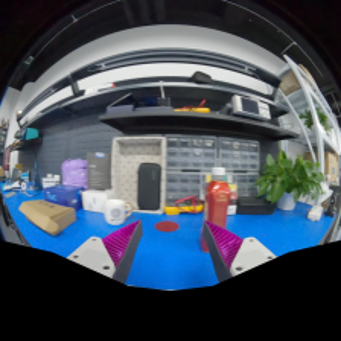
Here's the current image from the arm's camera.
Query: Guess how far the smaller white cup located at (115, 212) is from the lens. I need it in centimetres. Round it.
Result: Approximately 43 centimetres.
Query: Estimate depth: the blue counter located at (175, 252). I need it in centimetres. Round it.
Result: Depth: 30 centimetres.
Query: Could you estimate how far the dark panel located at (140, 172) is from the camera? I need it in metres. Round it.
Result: Its depth is about 0.60 metres.
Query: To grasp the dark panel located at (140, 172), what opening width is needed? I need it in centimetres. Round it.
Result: About 11 centimetres across.
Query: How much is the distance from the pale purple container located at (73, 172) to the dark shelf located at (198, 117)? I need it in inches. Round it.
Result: That's roughly 29 inches.
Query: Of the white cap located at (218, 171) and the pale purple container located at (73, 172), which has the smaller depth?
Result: The nearer one is the white cap.
